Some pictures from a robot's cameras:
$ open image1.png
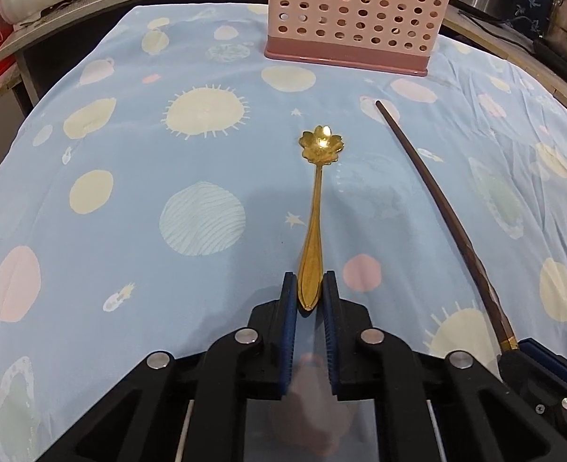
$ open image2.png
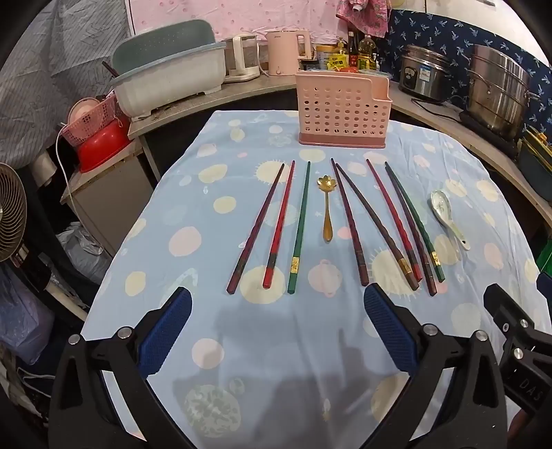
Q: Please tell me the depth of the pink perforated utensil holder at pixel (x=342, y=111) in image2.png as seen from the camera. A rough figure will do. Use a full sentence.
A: The pink perforated utensil holder at pixel (x=342, y=111) in image2.png lies at roughly 34 cm from the camera.
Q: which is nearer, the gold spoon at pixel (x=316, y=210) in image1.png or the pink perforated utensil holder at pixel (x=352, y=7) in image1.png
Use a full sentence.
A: From the camera's viewpoint, the closer of the gold spoon at pixel (x=316, y=210) in image1.png and the pink perforated utensil holder at pixel (x=352, y=7) in image1.png is the gold spoon.
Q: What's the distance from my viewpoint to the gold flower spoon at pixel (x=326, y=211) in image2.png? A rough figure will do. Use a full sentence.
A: The camera is separated from the gold flower spoon at pixel (x=326, y=211) in image2.png by 27 cm.
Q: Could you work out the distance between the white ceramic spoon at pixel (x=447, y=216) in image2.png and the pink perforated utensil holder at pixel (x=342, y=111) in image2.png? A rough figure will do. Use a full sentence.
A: The distance of the white ceramic spoon at pixel (x=447, y=216) in image2.png from the pink perforated utensil holder at pixel (x=342, y=111) in image2.png is about 26 cm.
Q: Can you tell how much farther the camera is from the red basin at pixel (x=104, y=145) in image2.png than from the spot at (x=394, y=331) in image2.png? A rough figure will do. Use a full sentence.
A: The distance from the camera to the red basin at pixel (x=104, y=145) in image2.png exceeds that to the spot at (x=394, y=331) in image2.png by 45 cm.
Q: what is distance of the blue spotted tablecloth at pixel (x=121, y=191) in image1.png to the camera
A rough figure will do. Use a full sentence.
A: The z-distance from the camera to the blue spotted tablecloth at pixel (x=121, y=191) in image1.png is 16 cm.
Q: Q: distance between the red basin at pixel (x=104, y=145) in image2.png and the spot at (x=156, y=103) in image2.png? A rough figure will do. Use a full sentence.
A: The segment joining the red basin at pixel (x=104, y=145) in image2.png and the spot at (x=156, y=103) in image2.png has a length of 25 cm.
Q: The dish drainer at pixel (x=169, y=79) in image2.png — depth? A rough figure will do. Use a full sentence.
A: Measured from the camera, the dish drainer at pixel (x=169, y=79) in image2.png is 49 cm away.
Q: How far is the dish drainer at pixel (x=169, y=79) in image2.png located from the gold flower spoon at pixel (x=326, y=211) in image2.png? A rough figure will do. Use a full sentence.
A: Taking depth into account, the dish drainer at pixel (x=169, y=79) in image2.png and the gold flower spoon at pixel (x=326, y=211) in image2.png are 63 cm apart.
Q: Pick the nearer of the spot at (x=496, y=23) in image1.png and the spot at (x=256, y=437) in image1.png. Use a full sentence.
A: Of the spot at (x=496, y=23) in image1.png and the spot at (x=256, y=437) in image1.png, the shallower in depth is the spot at (x=256, y=437) in image1.png.
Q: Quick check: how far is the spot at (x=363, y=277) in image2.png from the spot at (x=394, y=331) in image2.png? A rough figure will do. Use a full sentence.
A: A string stretched from the spot at (x=363, y=277) in image2.png to the spot at (x=394, y=331) in image2.png would measure 13 cm.
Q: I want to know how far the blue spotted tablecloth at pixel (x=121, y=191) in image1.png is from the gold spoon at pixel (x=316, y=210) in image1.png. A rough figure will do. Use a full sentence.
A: The straight-line distance between the blue spotted tablecloth at pixel (x=121, y=191) in image1.png and the gold spoon at pixel (x=316, y=210) in image1.png is 12 cm.
